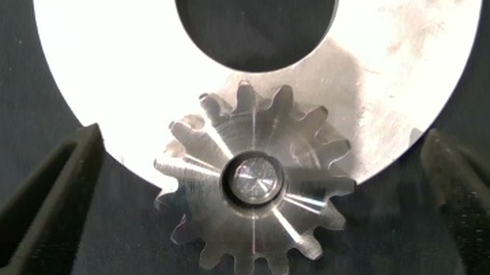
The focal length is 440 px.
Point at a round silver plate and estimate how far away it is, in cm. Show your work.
Position in the image: (380, 72)
Endpoints: (44, 48), (470, 48)
Span in pixels = 470 − 44 = 426 px
Actual span ≈ 13.4 cm
Depth = focal length × actual span / span in pixels = 440 × 13.4 / 426 = 13.8 cm
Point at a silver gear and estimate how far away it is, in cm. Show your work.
Position in the image: (249, 155)
Endpoints: (177, 181), (353, 181)
Span in pixels = 353 − 177 = 176 px
Actual span ≈ 4.3 cm
Depth = focal length × actual span / span in pixels = 440 × 4.3 / 176 = 10.8 cm
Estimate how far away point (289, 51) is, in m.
0.143
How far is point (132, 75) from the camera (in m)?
0.138
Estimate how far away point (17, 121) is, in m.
0.147
